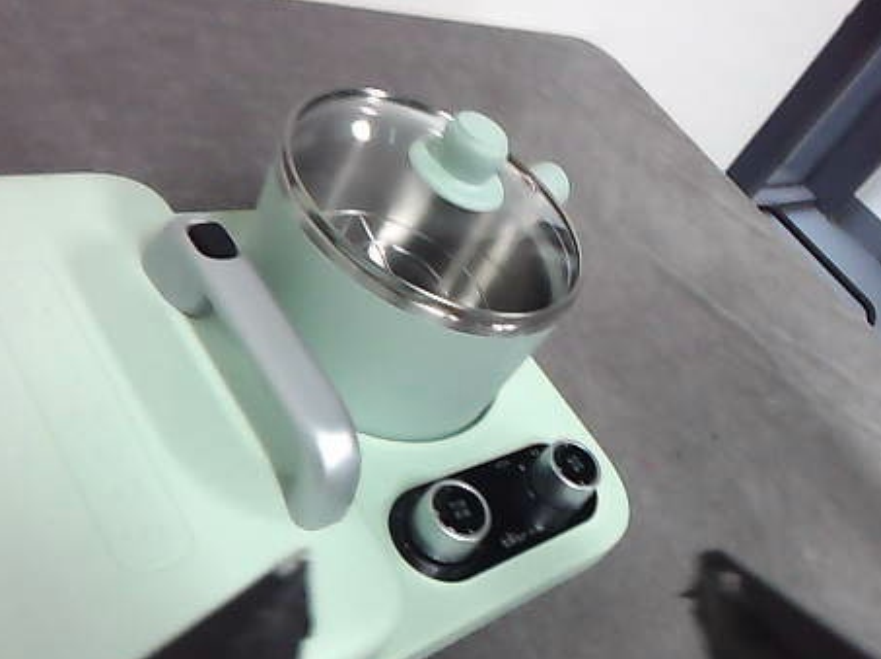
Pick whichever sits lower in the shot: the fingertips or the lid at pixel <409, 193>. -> the fingertips
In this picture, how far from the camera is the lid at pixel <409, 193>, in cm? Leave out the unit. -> 41.8
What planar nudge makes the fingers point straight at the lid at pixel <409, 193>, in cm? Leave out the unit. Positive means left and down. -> 4.6, -0.3
